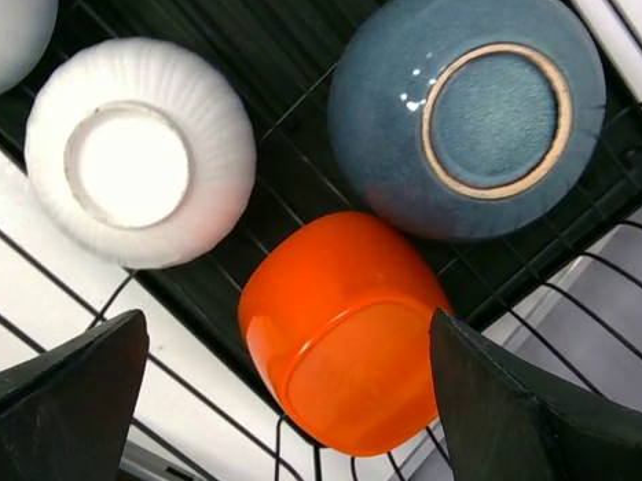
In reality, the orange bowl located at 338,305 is 9.8 centimetres wide.
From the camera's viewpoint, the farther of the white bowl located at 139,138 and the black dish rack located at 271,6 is the black dish rack.
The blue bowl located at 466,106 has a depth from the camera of 23.5 centimetres.
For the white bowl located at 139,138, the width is 10.8 centimetres.
